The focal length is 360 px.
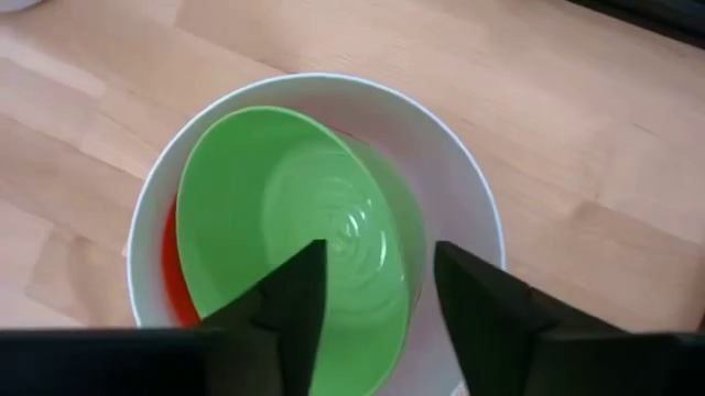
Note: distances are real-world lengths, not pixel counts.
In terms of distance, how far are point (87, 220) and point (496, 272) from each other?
241 millimetres

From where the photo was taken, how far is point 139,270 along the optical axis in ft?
0.51

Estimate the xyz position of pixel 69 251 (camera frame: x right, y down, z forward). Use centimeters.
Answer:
(-17.6, 3.3, 22.1)

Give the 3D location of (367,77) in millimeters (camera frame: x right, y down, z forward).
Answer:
(10, -71, 211)

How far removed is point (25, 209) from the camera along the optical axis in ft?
0.74

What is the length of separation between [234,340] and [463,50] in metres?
0.21

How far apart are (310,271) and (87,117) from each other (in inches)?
8.72

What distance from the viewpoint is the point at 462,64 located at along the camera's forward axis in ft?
0.68

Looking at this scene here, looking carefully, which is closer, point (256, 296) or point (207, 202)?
point (256, 296)

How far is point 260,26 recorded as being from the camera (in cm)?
21.6

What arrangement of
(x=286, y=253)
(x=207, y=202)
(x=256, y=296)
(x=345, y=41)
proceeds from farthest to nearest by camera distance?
(x=345, y=41) > (x=286, y=253) > (x=207, y=202) > (x=256, y=296)

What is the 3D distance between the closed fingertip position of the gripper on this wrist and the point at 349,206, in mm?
68

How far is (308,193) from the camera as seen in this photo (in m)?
0.18

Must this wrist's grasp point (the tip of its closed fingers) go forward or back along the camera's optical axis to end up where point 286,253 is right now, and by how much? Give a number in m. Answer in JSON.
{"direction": "forward", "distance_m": 0.076}

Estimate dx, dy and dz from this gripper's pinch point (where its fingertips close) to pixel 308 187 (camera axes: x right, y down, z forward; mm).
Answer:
(-31, -24, 67)

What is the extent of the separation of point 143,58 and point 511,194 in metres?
0.24

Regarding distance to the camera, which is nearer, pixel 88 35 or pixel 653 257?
pixel 653 257

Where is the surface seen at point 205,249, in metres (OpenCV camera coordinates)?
(-0.069, 0.024, 0.169)

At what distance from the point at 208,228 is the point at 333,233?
0.195 feet

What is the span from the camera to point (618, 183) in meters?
0.20

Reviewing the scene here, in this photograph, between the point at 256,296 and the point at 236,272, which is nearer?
the point at 256,296

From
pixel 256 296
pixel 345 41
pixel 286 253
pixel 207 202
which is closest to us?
pixel 256 296

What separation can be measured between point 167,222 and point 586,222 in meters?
0.22

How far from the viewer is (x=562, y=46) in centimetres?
20.2

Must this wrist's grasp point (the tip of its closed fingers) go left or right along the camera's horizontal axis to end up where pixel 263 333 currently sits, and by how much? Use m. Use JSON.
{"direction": "left", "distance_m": 0.024}

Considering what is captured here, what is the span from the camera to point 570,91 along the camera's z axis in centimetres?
20.1

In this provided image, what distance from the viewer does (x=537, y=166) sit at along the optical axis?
201mm
